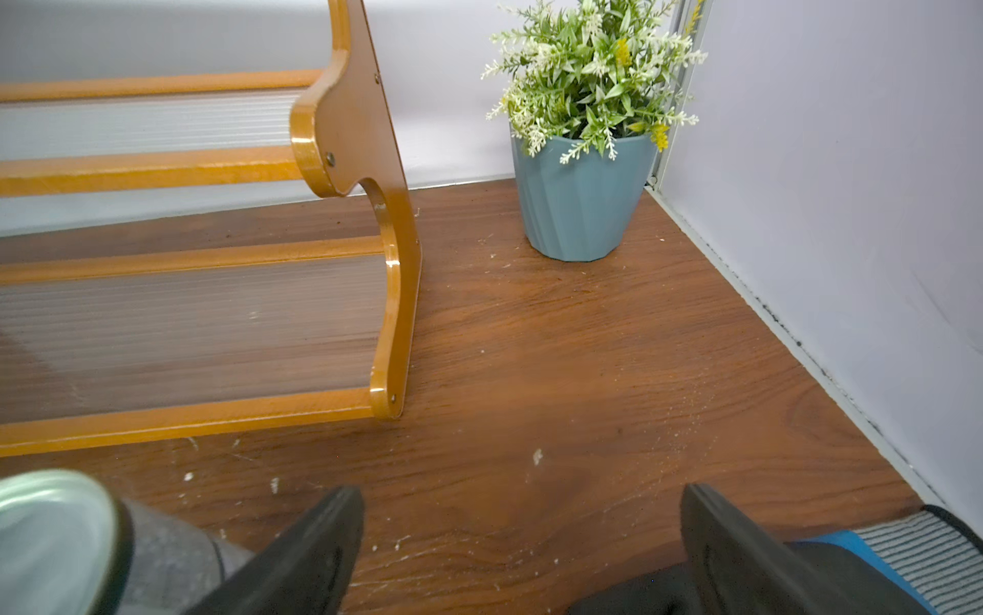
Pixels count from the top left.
TCP lateral offset to the blue-grey plant pot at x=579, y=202 (centimetres; use signs: + is right) = 6.2
approach-axis distance from the gripper tips to the blue-grey plant pot (centimetres) = 24.9
gripper-frame up/down to the blue-grey plant pot (centimetres; positive means up) = 3.1
